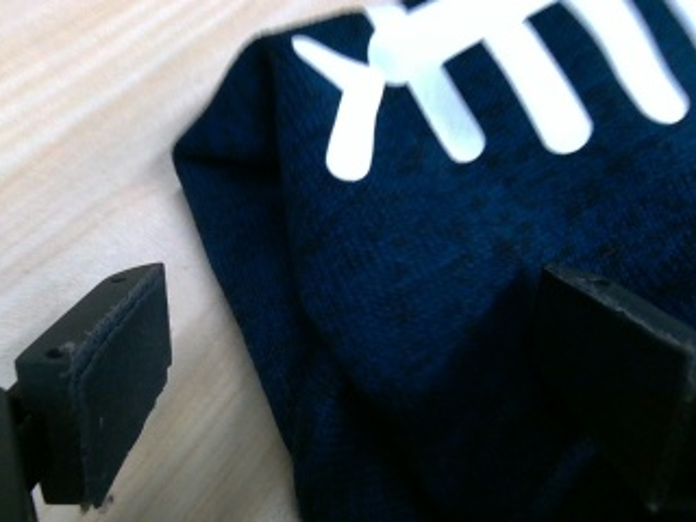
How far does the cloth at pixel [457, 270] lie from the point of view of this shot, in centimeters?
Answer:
9.9 cm
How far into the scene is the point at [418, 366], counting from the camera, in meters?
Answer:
0.092 m
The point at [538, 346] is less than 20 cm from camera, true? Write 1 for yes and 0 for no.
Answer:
1
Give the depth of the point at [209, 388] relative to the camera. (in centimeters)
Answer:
11.3 cm
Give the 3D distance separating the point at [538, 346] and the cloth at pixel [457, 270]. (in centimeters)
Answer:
2.2 cm
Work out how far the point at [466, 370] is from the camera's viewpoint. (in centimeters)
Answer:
9.5 cm
